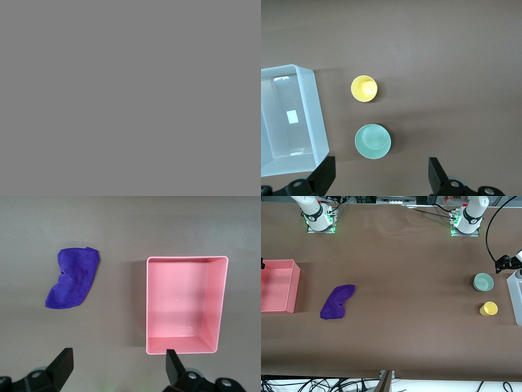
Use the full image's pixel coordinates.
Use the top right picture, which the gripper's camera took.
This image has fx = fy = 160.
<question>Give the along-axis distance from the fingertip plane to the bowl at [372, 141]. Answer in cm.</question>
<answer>39.3 cm.</answer>
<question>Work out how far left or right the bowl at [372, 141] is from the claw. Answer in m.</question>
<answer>Just about 0.062 m to the left.</answer>
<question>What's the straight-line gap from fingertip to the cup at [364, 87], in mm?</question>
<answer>395 mm in a straight line.</answer>
